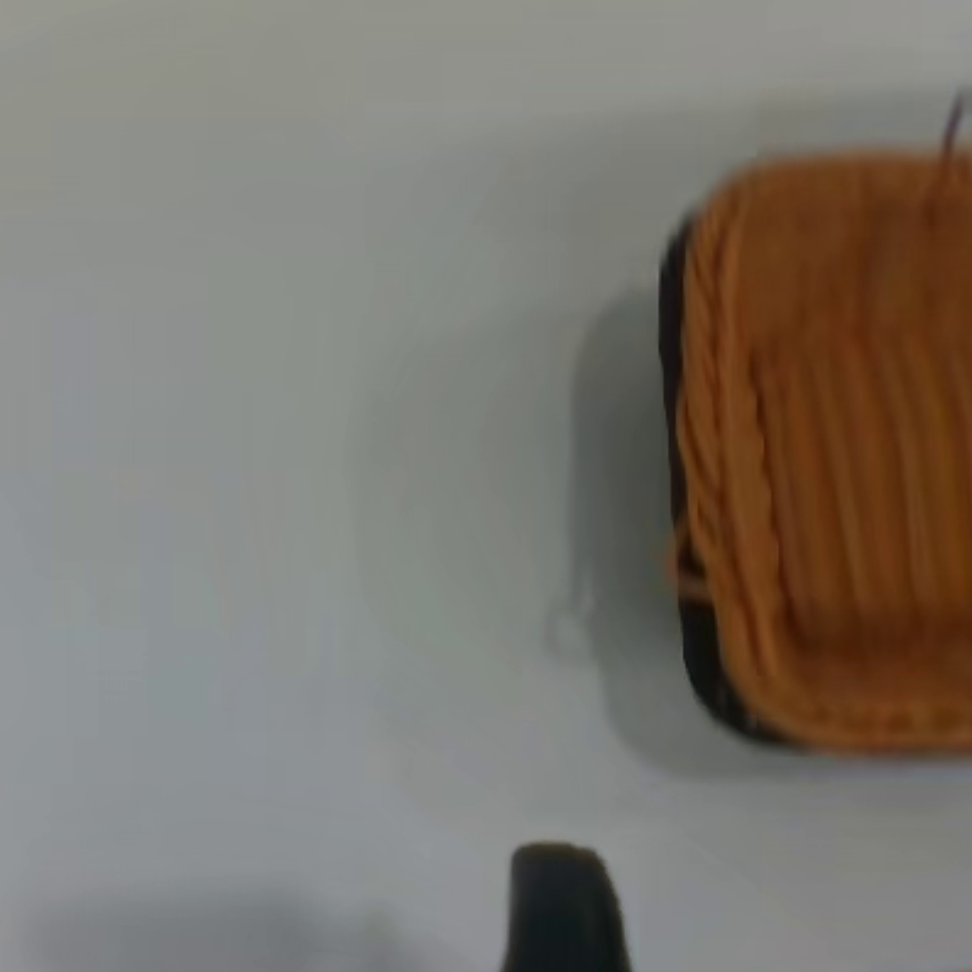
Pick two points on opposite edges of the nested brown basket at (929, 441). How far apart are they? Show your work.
True span ≈ 20.6 cm
Edge pixels: (904, 153), (904, 752)
Apparent span = 752 − 153 = 599 px
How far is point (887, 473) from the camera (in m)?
0.571
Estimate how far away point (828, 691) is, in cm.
49.3
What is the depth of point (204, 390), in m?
0.622
